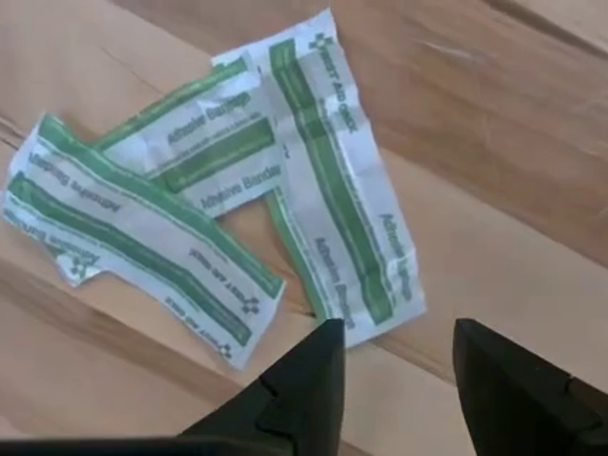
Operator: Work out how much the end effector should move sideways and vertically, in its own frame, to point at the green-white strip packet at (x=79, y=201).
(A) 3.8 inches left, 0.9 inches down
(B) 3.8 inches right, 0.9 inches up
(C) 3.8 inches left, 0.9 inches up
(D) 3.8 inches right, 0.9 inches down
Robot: C
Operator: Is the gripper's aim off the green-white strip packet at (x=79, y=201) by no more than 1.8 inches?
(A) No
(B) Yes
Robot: A
